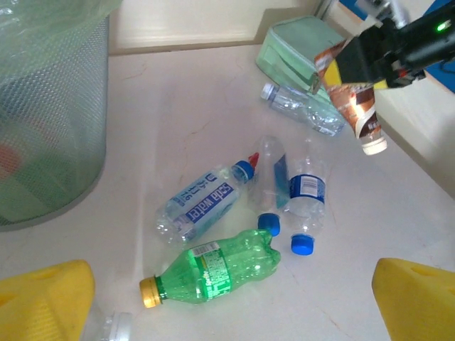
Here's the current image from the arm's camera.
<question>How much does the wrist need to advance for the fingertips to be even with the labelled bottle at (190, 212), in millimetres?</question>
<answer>207 millimetres</answer>
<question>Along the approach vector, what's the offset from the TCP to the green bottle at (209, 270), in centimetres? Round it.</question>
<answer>15 centimetres</answer>
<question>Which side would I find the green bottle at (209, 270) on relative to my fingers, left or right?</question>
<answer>left</answer>
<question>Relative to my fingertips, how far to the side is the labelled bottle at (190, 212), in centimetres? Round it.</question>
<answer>5 centimetres to the left</answer>
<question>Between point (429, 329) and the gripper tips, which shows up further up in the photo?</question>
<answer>the gripper tips</answer>
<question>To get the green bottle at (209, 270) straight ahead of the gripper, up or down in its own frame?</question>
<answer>down</answer>
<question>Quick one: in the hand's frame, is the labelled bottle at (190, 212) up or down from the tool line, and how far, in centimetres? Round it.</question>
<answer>12 centimetres down</answer>
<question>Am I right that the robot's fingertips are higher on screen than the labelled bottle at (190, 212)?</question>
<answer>no</answer>
